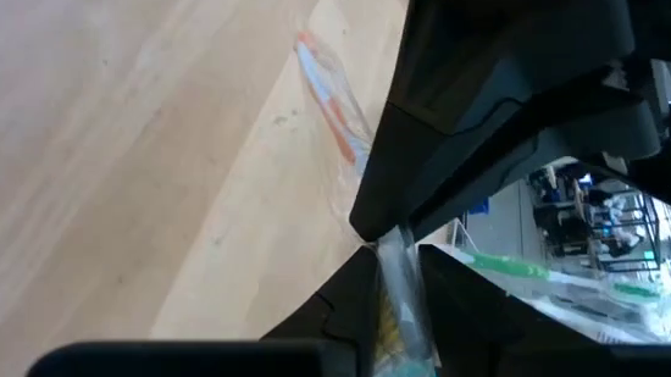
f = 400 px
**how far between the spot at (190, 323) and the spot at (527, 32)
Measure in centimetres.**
18 cm

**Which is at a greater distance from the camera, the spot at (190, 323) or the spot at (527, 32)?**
the spot at (190, 323)

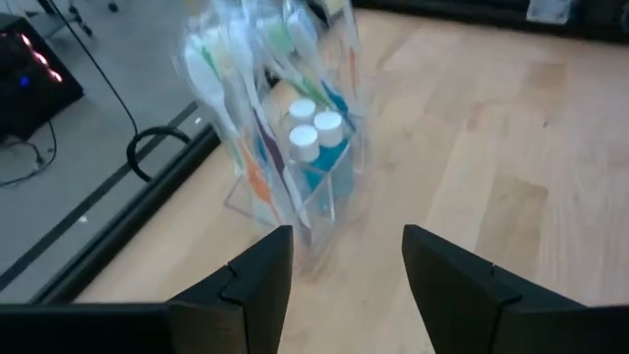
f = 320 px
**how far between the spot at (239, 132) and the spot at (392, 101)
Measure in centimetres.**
26 cm

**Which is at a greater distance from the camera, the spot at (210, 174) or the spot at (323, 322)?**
the spot at (210, 174)

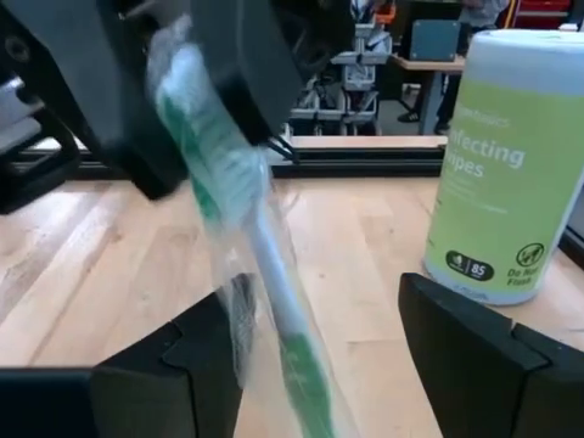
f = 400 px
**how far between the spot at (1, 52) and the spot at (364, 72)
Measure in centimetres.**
208 cm

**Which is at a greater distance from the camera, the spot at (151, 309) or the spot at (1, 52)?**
the spot at (151, 309)

